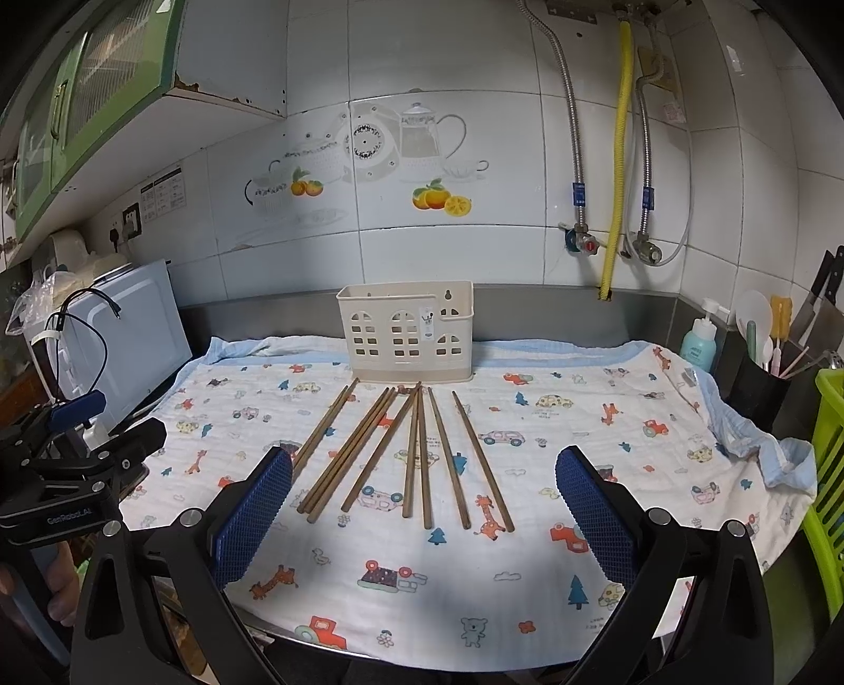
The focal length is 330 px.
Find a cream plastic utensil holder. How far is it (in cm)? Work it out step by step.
Pixel: (405, 331)
Endpoints: (345, 335), (472, 330)
Size in pixels = sqrt((472 - 345)^2 + (335 - 330)^2) = 127 px
Actual size: about 18.8 cm
Depth = focal length * actual size / size in pixels = 330 * 18.8 / 127 = 48.9 cm
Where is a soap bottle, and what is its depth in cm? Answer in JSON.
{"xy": [699, 343], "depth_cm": 38.8}
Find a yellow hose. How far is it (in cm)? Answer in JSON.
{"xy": [611, 243], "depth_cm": 48.8}
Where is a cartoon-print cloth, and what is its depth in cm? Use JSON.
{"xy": [364, 581], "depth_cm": 22.8}
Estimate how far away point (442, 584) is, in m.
0.224
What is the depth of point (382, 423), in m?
0.423
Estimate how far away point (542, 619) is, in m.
0.180
